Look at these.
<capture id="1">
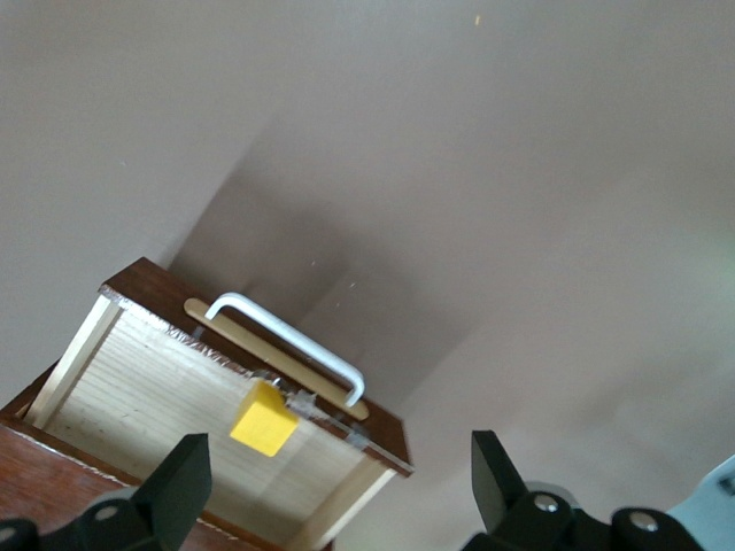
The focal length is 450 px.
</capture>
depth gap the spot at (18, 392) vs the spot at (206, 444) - 45.0 centimetres
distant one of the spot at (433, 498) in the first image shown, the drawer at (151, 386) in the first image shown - the spot at (433, 498) in the first image shown
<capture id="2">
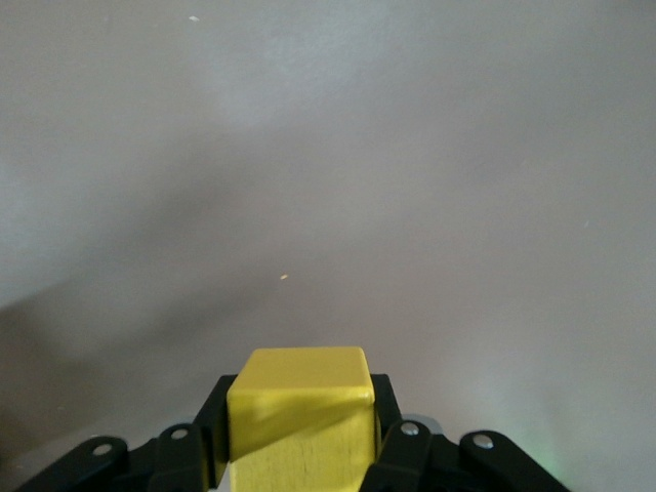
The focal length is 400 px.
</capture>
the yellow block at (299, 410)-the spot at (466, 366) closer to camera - the yellow block at (299, 410)
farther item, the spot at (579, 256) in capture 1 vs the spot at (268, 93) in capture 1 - the spot at (579, 256) in capture 1
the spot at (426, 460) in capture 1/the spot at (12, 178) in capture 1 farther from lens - the spot at (426, 460) in capture 1
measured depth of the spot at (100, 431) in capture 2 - 48.7 centimetres
